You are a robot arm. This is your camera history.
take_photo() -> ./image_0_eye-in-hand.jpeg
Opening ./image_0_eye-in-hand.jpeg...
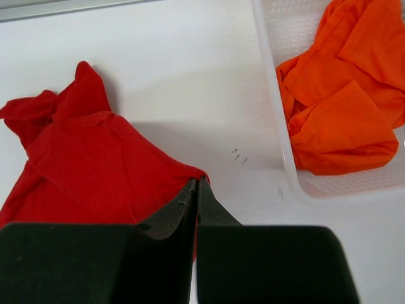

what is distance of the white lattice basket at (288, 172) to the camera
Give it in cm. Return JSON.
{"estimate_cm": 31}
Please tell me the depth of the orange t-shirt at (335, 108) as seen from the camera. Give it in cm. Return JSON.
{"estimate_cm": 36}
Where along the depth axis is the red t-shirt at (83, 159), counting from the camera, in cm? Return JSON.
{"estimate_cm": 35}
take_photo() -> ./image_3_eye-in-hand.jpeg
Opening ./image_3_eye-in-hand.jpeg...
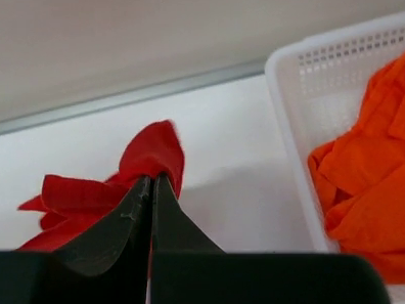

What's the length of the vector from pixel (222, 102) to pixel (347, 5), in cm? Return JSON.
{"estimate_cm": 24}
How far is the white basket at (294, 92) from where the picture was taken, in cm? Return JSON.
{"estimate_cm": 60}
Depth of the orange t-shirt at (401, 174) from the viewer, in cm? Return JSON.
{"estimate_cm": 51}
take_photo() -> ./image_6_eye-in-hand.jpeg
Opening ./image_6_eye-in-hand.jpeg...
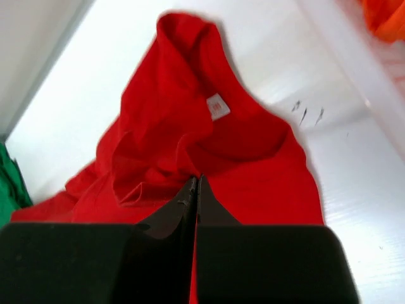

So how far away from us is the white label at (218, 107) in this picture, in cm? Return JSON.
{"estimate_cm": 26}
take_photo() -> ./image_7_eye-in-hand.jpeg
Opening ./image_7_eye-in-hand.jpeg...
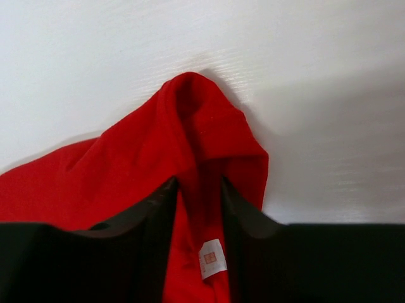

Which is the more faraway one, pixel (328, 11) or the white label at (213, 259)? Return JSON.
{"estimate": "white label at (213, 259)"}
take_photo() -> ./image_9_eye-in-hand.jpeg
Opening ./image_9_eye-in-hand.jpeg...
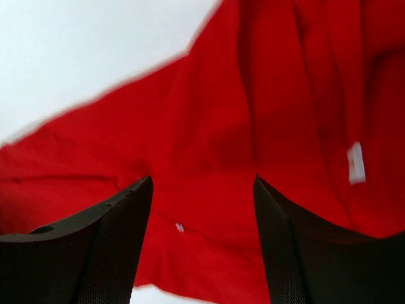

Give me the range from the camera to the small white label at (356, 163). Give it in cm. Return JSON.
{"estimate_cm": 17}
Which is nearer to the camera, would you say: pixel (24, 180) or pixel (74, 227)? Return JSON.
{"estimate": "pixel (74, 227)"}
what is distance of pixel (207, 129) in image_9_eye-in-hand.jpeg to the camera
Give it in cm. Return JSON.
{"estimate_cm": 20}
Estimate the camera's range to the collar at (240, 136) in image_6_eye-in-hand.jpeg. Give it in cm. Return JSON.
{"estimate_cm": 25}
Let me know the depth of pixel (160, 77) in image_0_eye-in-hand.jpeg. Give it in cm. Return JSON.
{"estimate_cm": 43}
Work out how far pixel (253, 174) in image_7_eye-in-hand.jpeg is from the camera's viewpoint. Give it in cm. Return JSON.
{"estimate_cm": 14}
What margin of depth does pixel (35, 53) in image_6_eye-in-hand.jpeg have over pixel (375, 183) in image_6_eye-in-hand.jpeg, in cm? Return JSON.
{"estimate_cm": 25}
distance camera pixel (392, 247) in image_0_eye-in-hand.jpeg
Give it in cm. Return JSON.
{"estimate_cm": 39}
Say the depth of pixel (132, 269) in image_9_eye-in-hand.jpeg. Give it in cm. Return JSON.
{"estimate_cm": 11}
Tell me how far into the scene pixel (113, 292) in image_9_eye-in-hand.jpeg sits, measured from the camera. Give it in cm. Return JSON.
{"estimate_cm": 9}
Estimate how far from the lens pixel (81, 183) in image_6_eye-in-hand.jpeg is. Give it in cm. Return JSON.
{"estimate_cm": 41}
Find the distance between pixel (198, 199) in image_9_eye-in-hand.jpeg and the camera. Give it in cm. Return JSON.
{"estimate_cm": 22}
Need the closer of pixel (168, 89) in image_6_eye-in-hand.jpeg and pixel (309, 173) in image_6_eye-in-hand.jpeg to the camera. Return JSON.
{"estimate": "pixel (309, 173) in image_6_eye-in-hand.jpeg"}
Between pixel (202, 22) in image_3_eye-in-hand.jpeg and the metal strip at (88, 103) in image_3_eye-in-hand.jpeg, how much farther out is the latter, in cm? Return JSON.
{"estimate_cm": 13}
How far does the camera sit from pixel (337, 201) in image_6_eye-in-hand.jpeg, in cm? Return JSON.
{"estimate_cm": 22}
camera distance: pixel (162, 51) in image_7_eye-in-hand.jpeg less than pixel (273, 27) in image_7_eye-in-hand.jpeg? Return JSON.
{"estimate": false}
